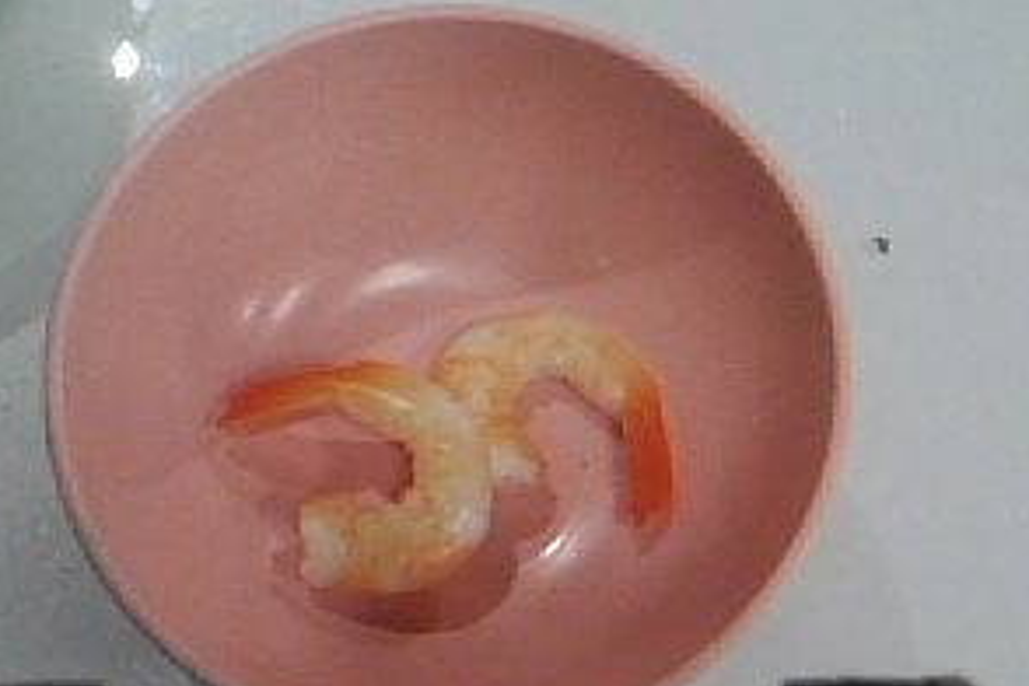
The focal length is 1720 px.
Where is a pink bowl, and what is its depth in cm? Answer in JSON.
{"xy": [404, 176], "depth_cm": 34.1}
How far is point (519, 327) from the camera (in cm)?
34.4
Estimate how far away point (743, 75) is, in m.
0.38
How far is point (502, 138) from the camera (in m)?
0.34
